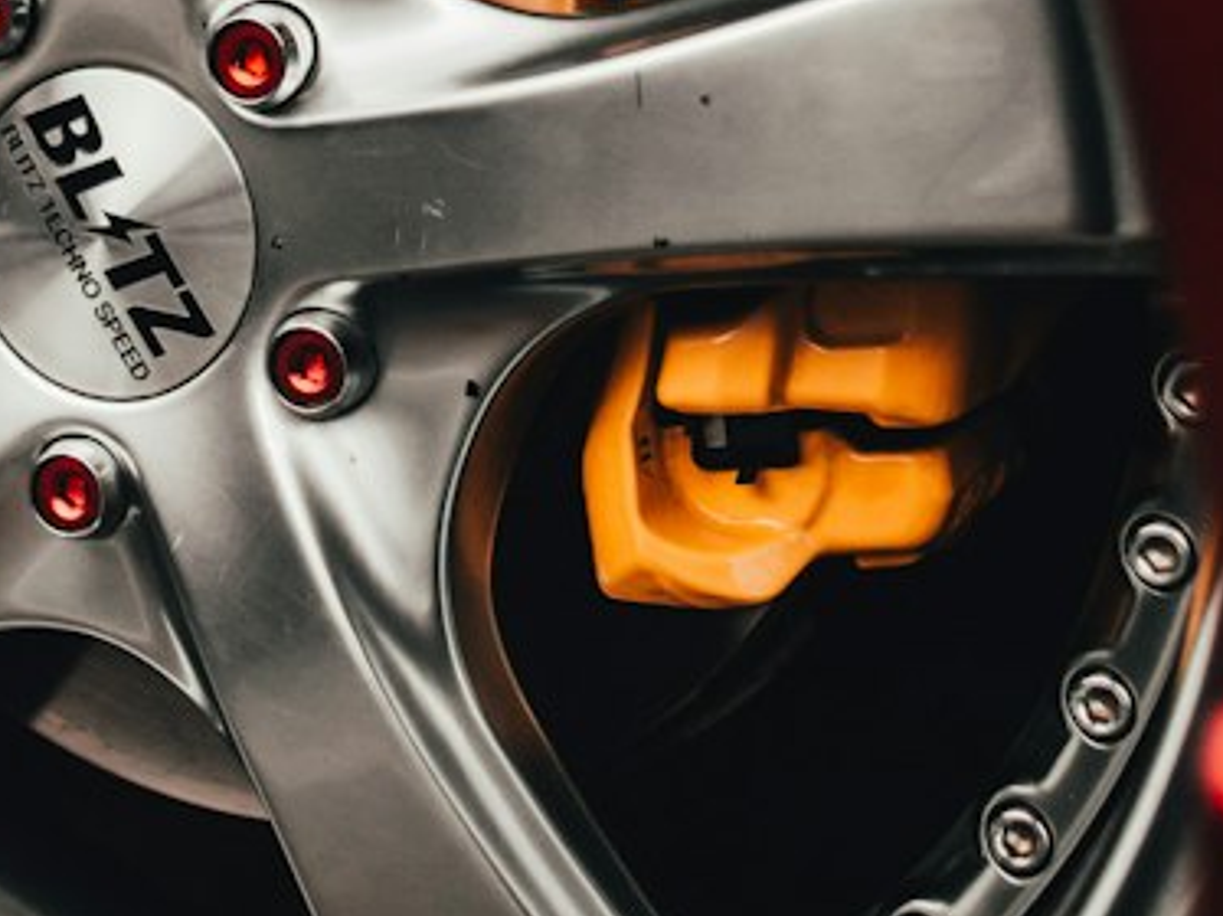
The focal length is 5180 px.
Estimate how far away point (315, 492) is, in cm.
102.4
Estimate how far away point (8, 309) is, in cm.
105.5
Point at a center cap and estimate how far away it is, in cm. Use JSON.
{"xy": [109, 233], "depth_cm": 104.0}
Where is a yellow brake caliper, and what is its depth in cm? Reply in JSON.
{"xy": [809, 341], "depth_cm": 99.9}
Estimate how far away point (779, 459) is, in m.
1.011
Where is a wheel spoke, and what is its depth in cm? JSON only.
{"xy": [436, 809], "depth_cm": 101.0}
